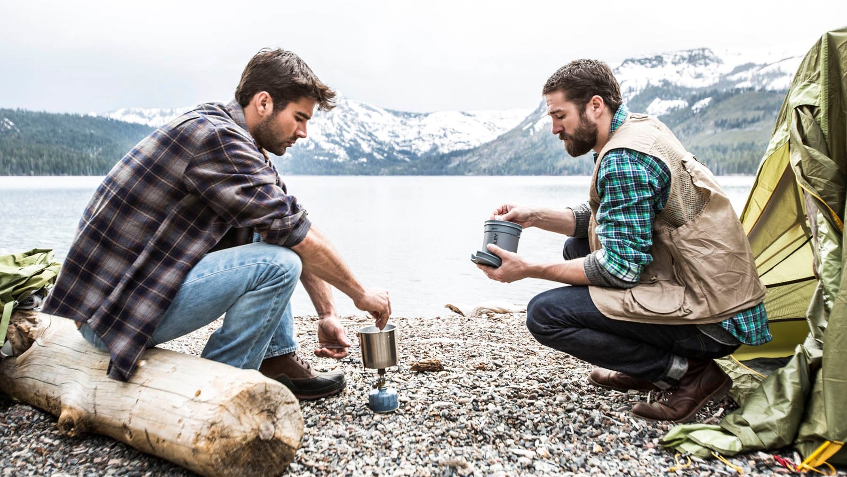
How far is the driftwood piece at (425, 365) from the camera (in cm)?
478.5
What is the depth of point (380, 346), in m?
3.752
